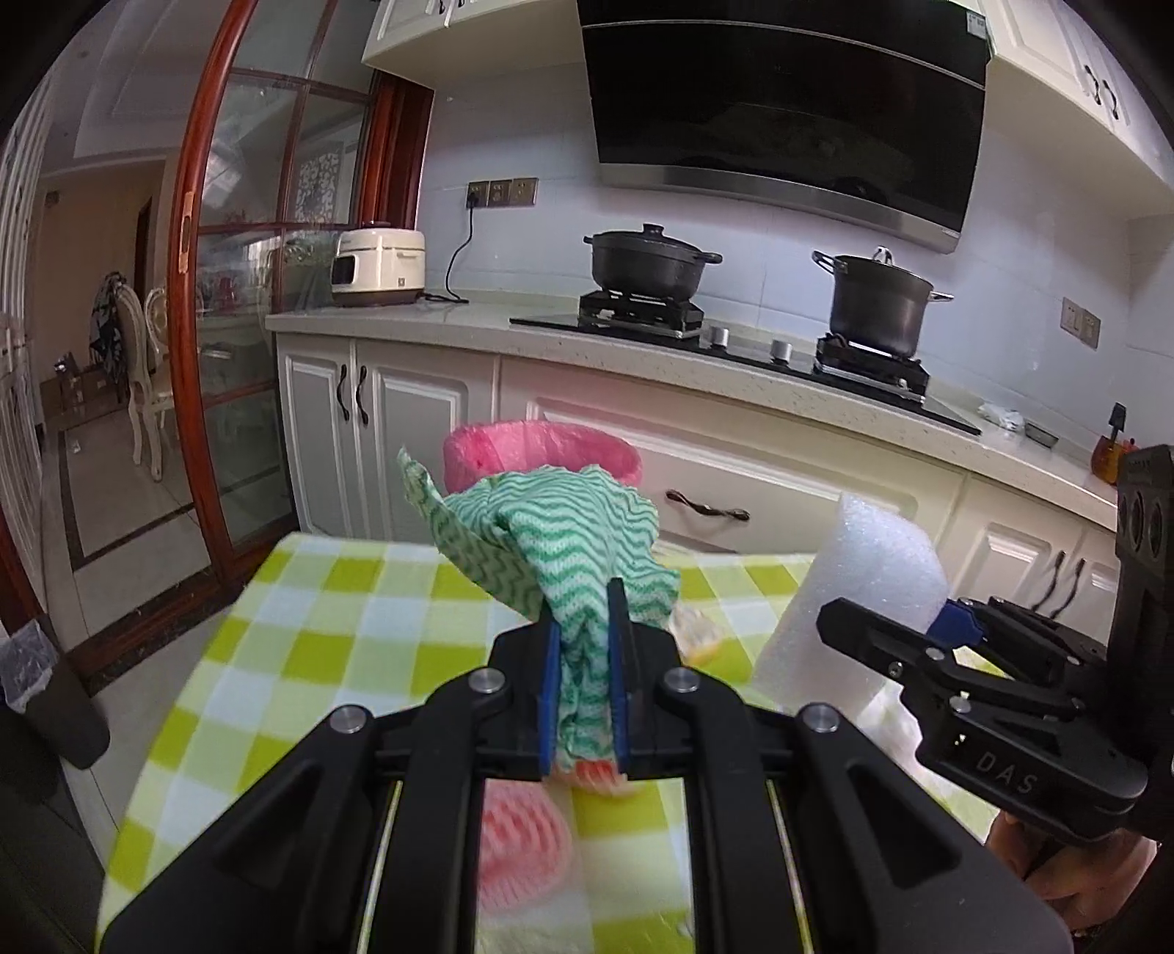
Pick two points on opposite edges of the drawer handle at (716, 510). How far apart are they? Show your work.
Real span: about 13.1 cm
Edge pixels: (665, 495), (749, 520)
Span in pixels = sqrt((749 - 665)^2 + (520 - 495)^2) = 88 px
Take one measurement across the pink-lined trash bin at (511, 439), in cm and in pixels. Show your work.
Real span: about 25.3 cm
Edge pixels: (443, 458), (636, 450)
Span in pixels = sqrt((636 - 443)^2 + (458 - 450)^2) = 193 px
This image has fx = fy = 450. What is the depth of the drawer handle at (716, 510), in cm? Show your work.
Depth = focal length * real span / span in pixels = 450 * 13.1 / 88 = 67.0 cm
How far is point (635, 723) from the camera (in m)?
0.069
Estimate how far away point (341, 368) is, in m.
0.880
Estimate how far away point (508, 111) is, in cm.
105.4
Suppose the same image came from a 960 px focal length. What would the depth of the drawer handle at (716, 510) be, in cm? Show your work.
Depth = focal length * real span / span in pixels = 960 * 13.1 / 88 = 142.9 cm
